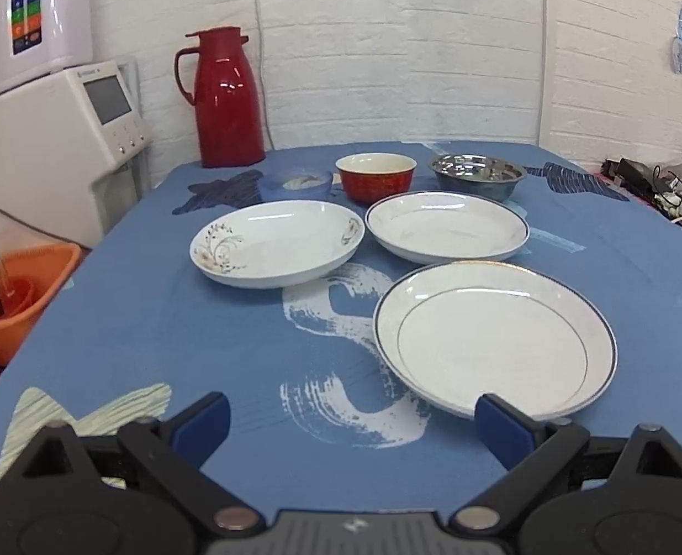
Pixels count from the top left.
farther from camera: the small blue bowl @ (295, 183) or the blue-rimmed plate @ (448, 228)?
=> The small blue bowl
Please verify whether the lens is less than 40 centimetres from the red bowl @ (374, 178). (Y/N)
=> N
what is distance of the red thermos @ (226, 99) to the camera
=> Around 75.7 centimetres
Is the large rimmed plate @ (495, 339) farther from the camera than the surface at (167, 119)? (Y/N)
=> N
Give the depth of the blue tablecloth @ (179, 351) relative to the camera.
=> Around 31.8 centimetres
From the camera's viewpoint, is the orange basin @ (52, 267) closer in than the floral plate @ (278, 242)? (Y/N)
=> N
